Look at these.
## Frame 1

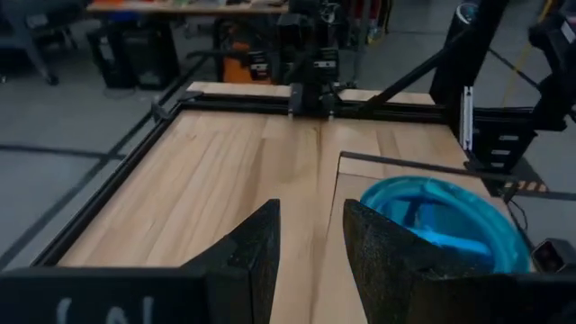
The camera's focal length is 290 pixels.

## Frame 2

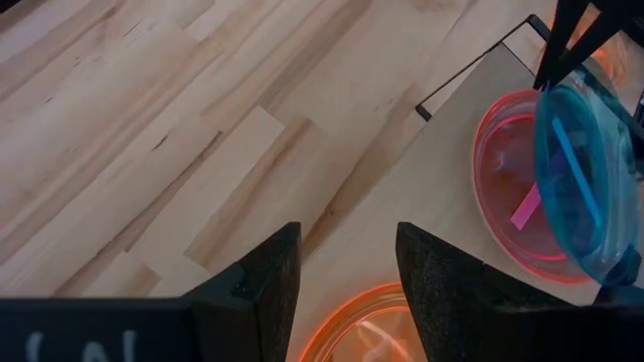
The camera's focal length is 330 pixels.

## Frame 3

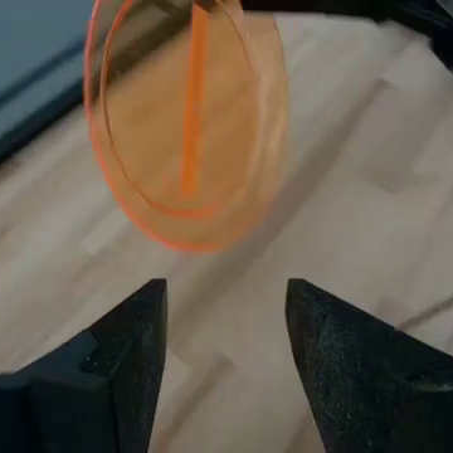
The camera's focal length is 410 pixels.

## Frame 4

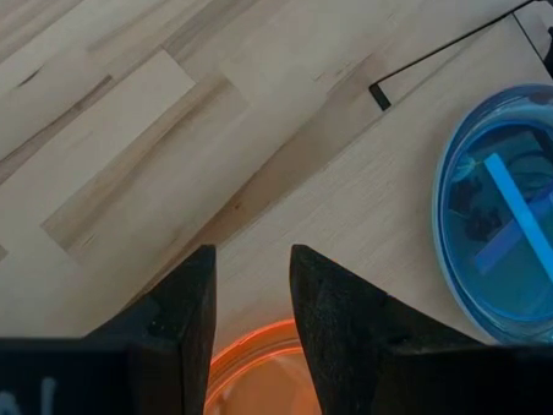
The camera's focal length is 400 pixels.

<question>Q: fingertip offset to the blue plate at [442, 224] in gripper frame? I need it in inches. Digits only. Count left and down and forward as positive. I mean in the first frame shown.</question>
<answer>(-6.1, 4.5, 7.1)</answer>
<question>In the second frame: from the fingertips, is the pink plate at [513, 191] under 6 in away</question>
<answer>nope</answer>
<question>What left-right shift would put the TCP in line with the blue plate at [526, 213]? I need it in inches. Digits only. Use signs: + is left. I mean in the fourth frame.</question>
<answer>-6.9</answer>
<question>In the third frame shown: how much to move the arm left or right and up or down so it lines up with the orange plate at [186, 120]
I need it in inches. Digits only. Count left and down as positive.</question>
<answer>(0.6, -1.4)</answer>
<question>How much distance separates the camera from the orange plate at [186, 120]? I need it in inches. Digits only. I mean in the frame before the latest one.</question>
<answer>8.7</answer>
